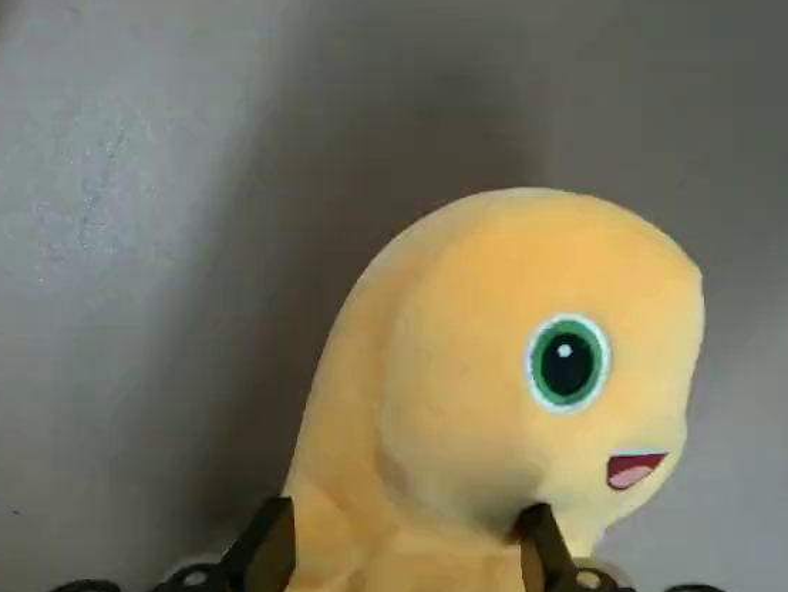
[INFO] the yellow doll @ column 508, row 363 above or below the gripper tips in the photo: above
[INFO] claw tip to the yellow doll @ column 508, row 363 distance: 57 mm
